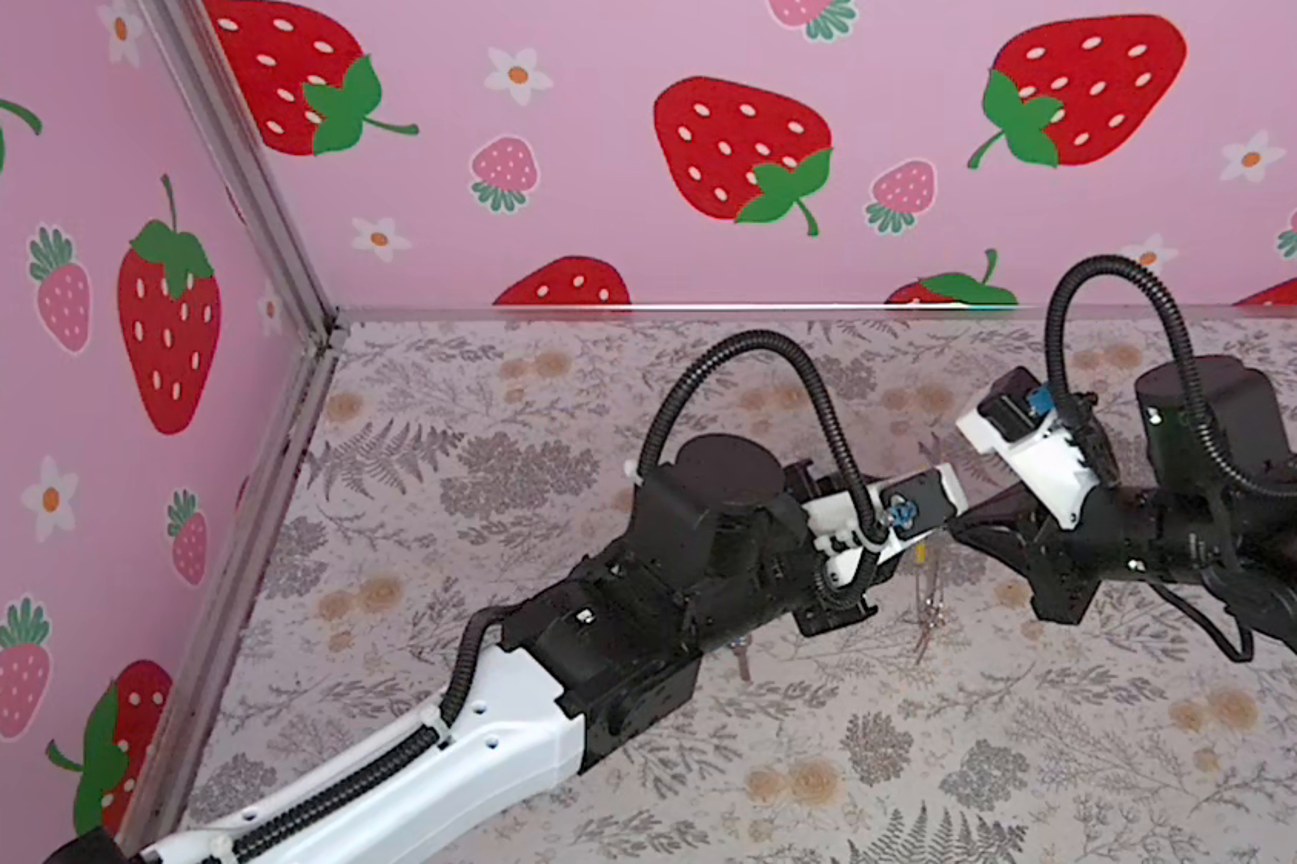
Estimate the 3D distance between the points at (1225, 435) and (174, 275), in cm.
89.8
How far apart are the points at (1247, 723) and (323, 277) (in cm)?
104.0
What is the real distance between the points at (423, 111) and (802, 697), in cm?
66.2
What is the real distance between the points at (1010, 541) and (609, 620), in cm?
28.5
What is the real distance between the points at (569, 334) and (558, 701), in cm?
75.5
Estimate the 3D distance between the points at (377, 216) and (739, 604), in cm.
76.5
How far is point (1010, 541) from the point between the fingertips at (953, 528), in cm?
4.0
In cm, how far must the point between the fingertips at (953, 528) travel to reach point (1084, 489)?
11.0
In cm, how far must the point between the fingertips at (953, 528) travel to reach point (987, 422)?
11.9
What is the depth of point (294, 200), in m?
1.153
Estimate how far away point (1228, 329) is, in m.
1.232
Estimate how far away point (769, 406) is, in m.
1.158
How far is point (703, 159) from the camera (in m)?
1.131
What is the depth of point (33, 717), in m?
0.817
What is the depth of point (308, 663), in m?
0.980
